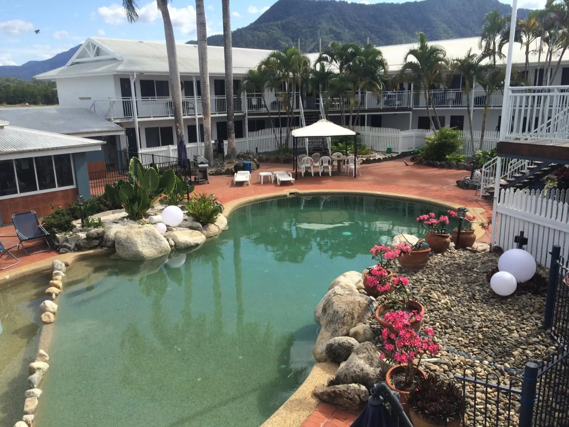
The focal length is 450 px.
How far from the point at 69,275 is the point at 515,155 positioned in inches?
394

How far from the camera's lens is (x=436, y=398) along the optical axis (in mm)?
4637

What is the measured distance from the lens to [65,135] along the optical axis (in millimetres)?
15320

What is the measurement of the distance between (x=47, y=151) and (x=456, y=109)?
2286 centimetres

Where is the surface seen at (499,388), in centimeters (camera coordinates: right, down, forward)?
(186, 151, 389)

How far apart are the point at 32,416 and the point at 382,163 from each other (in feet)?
67.7

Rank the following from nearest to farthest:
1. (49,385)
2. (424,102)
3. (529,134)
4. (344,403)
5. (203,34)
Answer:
1. (344,403)
2. (49,385)
3. (529,134)
4. (203,34)
5. (424,102)

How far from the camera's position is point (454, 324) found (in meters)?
6.58

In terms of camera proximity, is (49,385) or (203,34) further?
(203,34)

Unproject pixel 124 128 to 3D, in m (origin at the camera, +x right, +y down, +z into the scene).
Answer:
(-7.65, -4.10, 21.59)

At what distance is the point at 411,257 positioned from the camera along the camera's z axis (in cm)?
872

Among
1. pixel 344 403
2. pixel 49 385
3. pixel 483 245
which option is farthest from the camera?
pixel 483 245

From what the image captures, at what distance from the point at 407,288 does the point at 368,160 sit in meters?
16.9

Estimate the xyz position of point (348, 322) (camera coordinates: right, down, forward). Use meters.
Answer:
(0.97, 1.66, 6.87)

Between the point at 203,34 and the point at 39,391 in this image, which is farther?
the point at 203,34

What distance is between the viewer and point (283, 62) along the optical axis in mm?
23703

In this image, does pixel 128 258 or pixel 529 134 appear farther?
pixel 128 258

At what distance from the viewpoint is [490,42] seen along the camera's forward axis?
859 inches

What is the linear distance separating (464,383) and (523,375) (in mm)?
512

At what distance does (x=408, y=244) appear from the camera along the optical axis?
927 centimetres

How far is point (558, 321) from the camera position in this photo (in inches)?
232

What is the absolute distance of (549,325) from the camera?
623 centimetres

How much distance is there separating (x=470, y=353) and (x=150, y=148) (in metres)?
18.7
